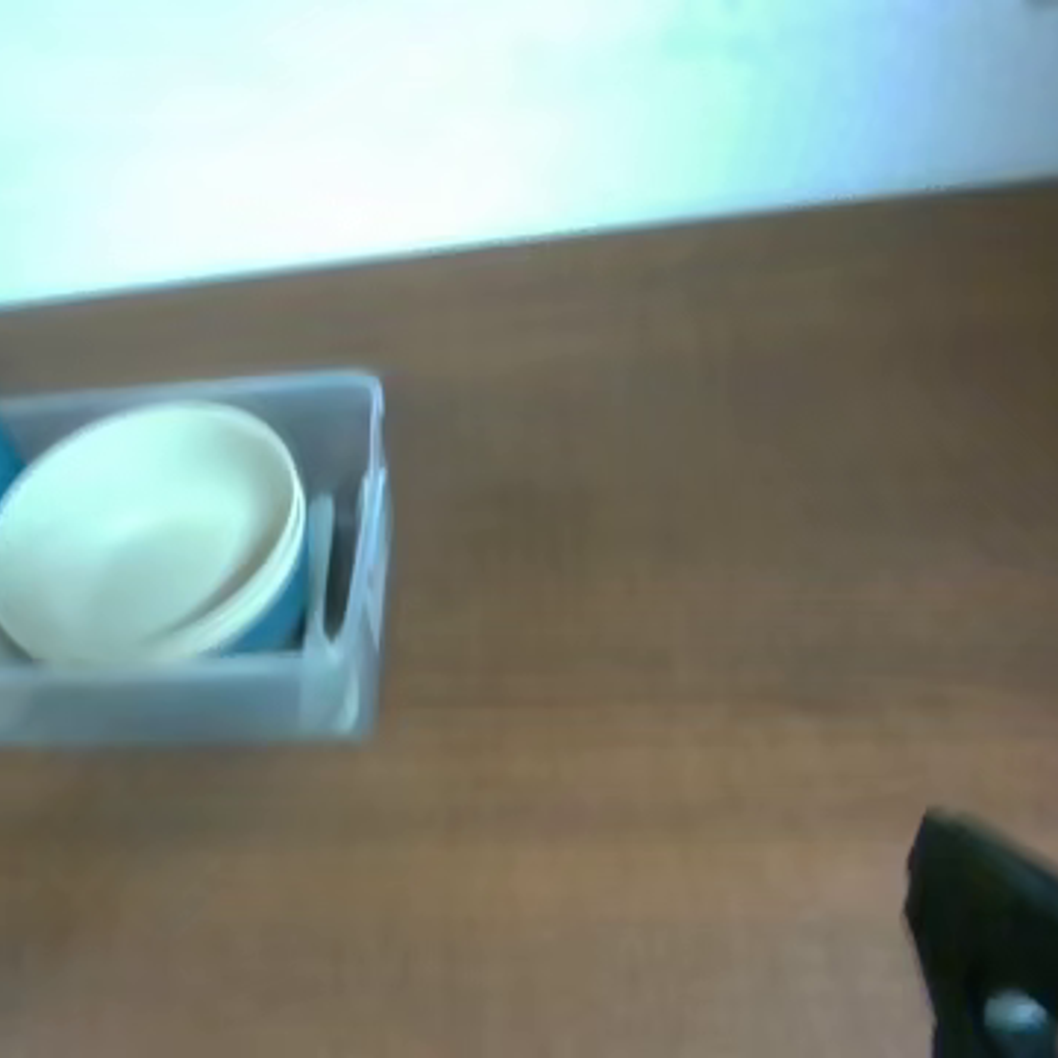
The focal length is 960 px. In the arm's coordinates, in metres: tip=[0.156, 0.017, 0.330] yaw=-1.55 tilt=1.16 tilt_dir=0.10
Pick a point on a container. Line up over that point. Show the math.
Container: pixel (295, 695)
Spot straight below the gripper: below the image
Offset right in the image ≈ -0.098 m
Offset up in the image ≈ 0.198 m
Image right, in the arm's axes = (cos(yaw), sin(yaw)) = (cos(-1.55), sin(-1.55)) = (0.021, -1.000)
Image up, in the arm's axes = (-sin(yaw), cos(yaw)) = (1.000, 0.021)
Move = offset right · image right + offset up · image up = -0.098 · (0.021, -1.000) + 0.198 · (1.000, 0.021) = (0.196, 0.102) m
Target = tip + move = (0.156, 0.017) + (0.196, 0.102) = (0.352, 0.119) m
Length of the move = √(0.196² + 0.102²) = 0.221 m
Lined up to begin with (within 0.02 m)? 0.221 ≥ 0.02, so no
